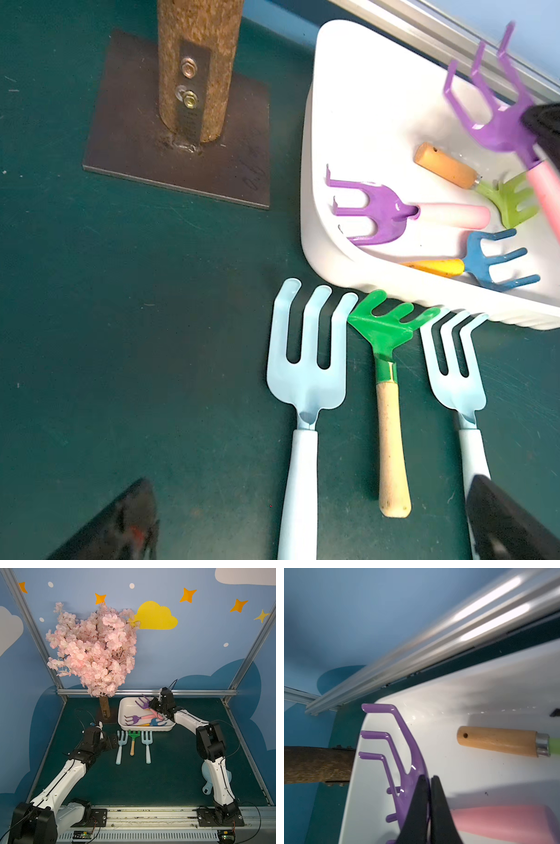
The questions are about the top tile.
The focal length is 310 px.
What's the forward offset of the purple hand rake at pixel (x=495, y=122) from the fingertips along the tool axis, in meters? 0.252 meters
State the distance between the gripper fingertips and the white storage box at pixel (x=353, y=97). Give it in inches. 14.0 inches
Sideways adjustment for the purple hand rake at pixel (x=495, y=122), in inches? 6.4 inches to the right
